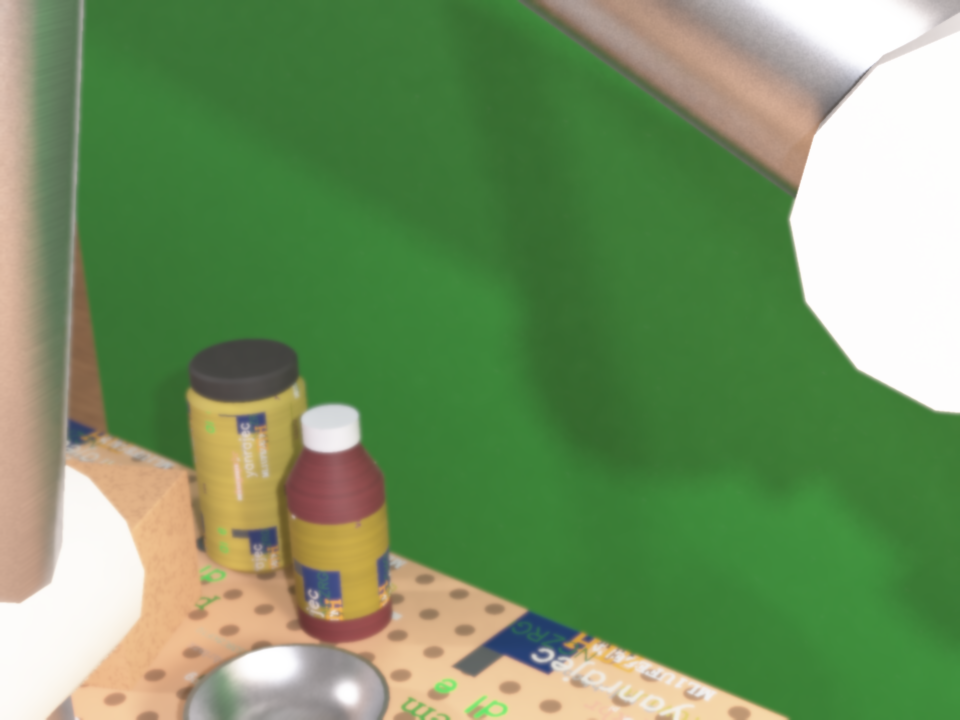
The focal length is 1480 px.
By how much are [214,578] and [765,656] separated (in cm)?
34.1

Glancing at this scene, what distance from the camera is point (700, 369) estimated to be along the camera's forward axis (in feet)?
2.885

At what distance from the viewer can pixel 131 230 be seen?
1.203 m

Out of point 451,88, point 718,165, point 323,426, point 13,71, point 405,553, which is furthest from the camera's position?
point 405,553

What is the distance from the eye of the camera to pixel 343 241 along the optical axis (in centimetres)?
104.4

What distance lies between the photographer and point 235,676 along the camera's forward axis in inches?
29.54

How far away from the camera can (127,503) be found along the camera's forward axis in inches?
31.06

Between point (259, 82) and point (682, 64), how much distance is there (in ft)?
2.342

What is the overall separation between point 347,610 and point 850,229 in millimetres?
493

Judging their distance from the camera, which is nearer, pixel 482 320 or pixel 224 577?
pixel 224 577

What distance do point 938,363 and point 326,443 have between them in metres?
0.448

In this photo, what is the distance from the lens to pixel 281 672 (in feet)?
2.492

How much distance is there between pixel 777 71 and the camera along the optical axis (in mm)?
364

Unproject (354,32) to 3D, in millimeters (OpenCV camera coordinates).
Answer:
(-82, -214, 970)

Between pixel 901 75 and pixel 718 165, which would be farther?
pixel 718 165

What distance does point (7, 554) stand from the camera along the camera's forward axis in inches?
19.65

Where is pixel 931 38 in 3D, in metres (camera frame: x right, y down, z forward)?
(0.106, -0.075, 0.347)

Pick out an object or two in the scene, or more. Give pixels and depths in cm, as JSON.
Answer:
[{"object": "jar", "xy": [246, 449], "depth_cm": 83.6}]
